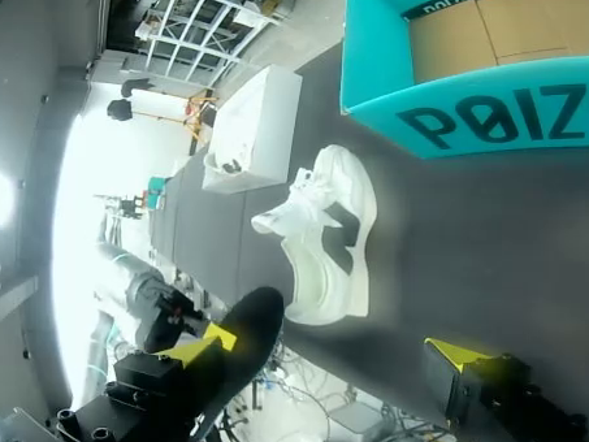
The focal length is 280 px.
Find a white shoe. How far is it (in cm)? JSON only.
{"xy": [330, 293], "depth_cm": 37.7}
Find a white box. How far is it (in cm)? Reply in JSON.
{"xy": [255, 169], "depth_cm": 56.3}
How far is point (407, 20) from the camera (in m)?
0.352
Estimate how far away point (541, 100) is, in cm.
15.0
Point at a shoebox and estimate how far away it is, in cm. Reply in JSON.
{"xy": [493, 39], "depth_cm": 25.1}
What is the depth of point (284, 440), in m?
1.920
